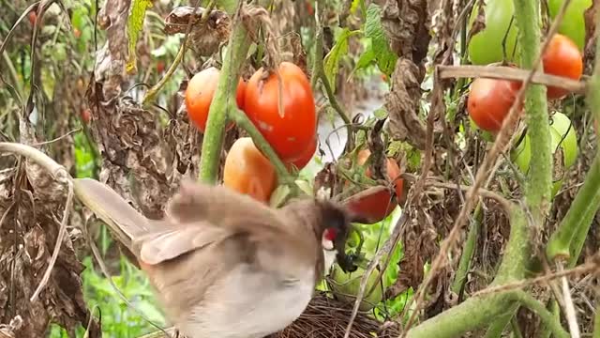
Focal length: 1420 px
The green tomato at (352, 286) has a depth from the camera of 118.5 cm.
From the lens, the ripe tomato at (293, 110) is about 100.5 cm away.
Measured point to point, the ripe tomato at (293, 110) and the green tomato at (352, 286) are 23.3 cm apart.
The green stem at (467, 253) lies at roughly 114.0 cm from the camera.
The distance between the camera and the brown withered leaf at (406, 104) comes out to 100.1 cm.
The Euclidean distance from the green stem at (467, 253) to the brown withered leaf at (406, 104) measures 18.8 cm.
